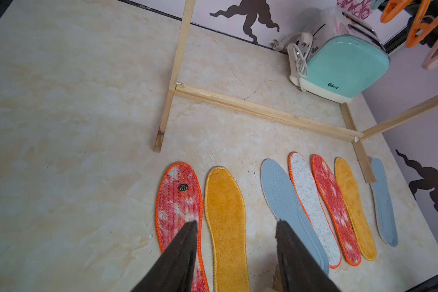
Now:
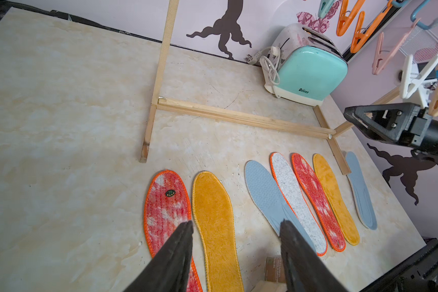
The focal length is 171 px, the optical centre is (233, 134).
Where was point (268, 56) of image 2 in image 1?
[297, 43]
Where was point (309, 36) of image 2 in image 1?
[349, 24]
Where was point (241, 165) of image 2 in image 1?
[258, 163]
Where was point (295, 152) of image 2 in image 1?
[316, 154]
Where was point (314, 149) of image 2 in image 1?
[337, 152]
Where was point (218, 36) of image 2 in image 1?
[243, 17]
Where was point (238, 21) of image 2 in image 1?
[267, 0]
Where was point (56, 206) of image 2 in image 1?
[71, 190]
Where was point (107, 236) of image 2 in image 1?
[118, 225]
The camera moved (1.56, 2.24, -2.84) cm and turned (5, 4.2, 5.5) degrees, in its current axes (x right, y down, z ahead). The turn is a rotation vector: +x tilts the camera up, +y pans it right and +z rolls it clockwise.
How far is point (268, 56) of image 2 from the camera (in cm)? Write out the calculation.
In image 1: (297, 43)
Lens distortion: small, but non-square pixels can throw off triangulation
Depth ≈ 66.4 cm
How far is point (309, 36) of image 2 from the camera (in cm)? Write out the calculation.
In image 1: (349, 24)
Lens distortion: small, but non-square pixels can throw off triangulation
Depth ≈ 56.5 cm
